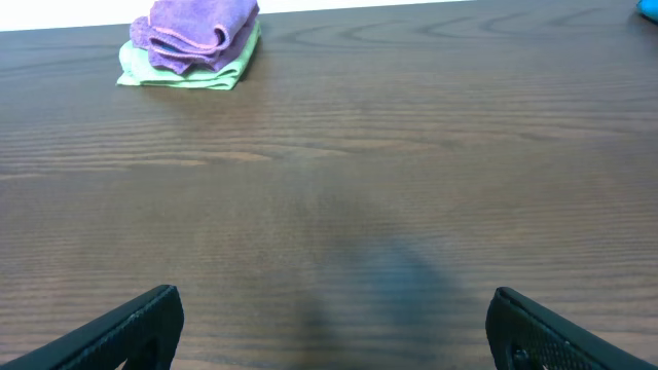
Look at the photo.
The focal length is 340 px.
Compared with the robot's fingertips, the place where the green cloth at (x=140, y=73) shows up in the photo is higher.
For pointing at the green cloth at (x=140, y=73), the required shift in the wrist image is up.
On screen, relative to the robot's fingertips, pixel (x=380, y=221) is higher.
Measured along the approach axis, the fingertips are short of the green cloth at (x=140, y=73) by 0.35m.
